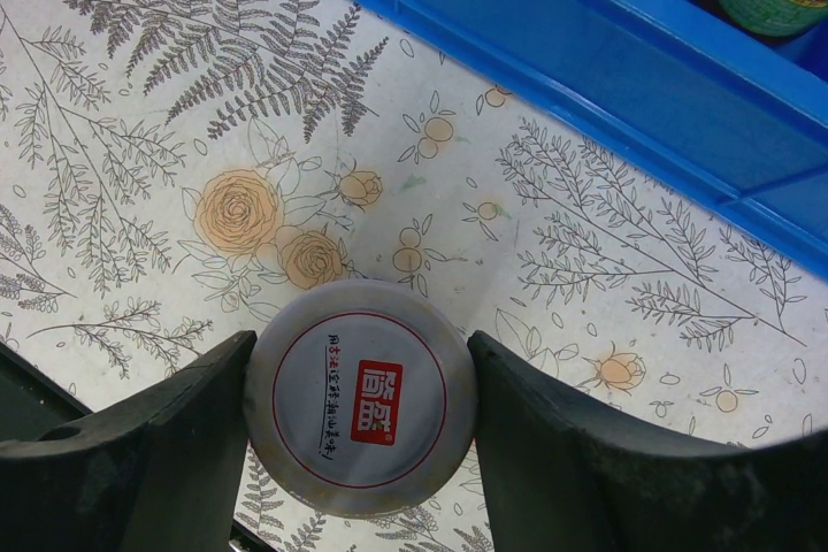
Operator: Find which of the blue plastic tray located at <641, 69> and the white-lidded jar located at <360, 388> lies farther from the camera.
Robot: The blue plastic tray.
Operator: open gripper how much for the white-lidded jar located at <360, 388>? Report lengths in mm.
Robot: 58 mm.
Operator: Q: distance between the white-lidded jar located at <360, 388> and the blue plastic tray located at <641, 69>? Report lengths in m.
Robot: 0.144 m.
